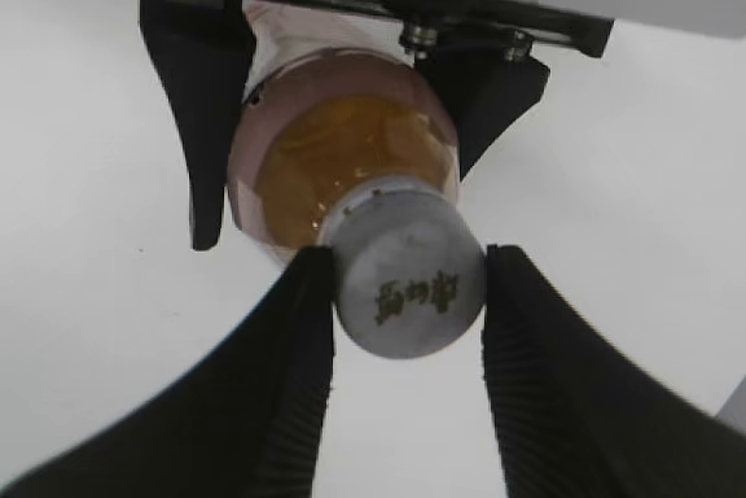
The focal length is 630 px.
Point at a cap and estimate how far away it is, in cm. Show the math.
Position in the image: (407, 252)
Opposite edges: (387, 179), (427, 355)
Span in pixels = √((427 - 387)² + (355 - 179)²) = 180 px
Real span ≈ 3.4 cm
Depth = focal length · real span / span in pixels = 630 · 3.4 / 180 = 11.9 cm
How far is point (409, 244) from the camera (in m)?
0.112
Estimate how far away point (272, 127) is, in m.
0.145
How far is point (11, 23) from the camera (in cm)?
28.7
